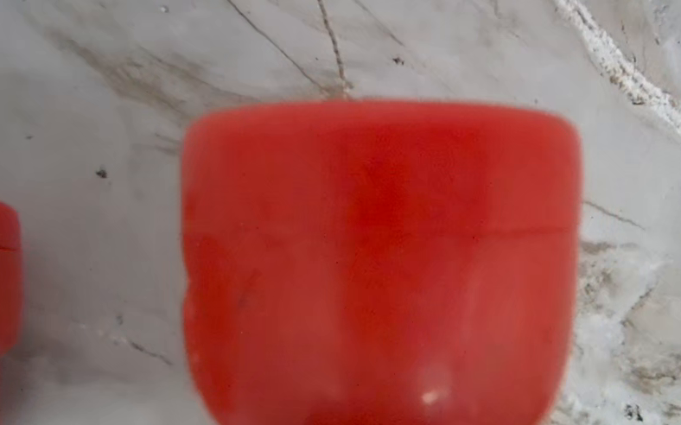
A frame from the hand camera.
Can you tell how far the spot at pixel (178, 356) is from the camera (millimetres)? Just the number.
163
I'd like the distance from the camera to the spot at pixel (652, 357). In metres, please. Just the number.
0.197
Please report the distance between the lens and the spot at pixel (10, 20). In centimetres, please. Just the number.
17.2
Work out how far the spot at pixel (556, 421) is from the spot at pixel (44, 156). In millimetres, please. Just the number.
173
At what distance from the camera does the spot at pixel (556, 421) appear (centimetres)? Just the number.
18.4
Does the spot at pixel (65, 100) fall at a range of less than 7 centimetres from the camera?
no
